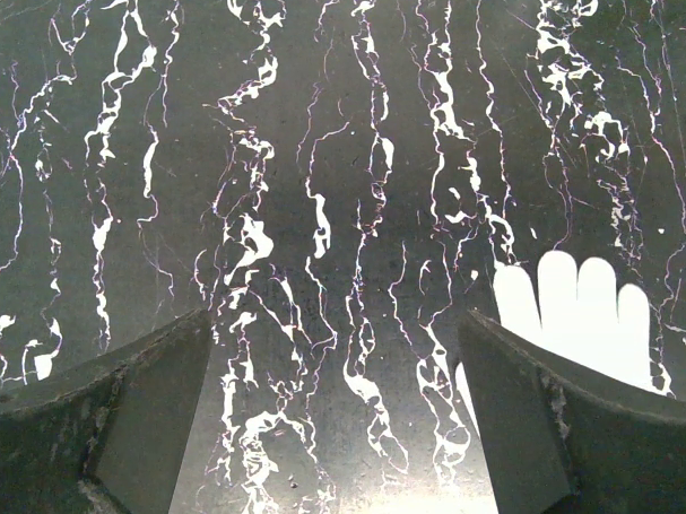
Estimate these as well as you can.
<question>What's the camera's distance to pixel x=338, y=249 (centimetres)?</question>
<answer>~35.2 centimetres</answer>
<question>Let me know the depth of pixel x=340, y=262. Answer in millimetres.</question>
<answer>~349 millimetres</answer>
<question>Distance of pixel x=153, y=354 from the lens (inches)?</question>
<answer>~4.0 inches</answer>
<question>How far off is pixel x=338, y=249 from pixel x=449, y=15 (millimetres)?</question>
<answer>~234 millimetres</answer>
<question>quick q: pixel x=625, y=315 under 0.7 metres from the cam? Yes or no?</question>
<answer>yes</answer>
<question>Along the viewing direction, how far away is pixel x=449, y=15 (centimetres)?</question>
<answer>~39.4 centimetres</answer>
